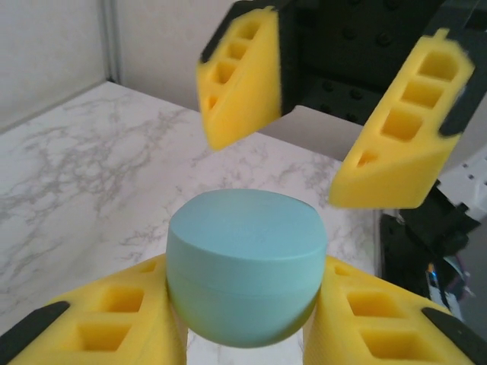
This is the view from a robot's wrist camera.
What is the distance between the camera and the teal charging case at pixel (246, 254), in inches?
approx. 2.2 in
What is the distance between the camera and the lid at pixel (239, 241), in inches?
approx. 2.3 in
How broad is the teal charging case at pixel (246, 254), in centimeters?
approx. 3.4 cm
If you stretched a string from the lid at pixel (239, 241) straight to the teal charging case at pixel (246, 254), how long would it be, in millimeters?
approx. 5 mm
